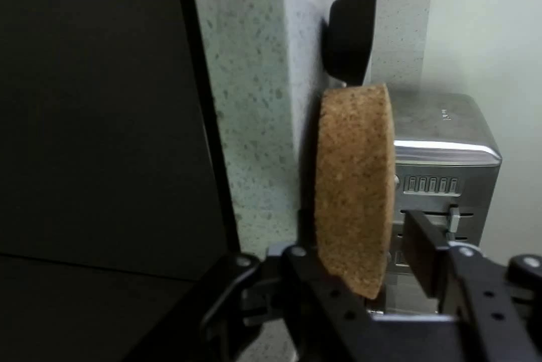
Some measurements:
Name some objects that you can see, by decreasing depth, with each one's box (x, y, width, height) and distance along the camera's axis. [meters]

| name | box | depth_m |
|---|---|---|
| silver toaster | [388, 92, 114, 181] | 0.494 |
| black plastic object | [322, 0, 54, 86] | 0.182 |

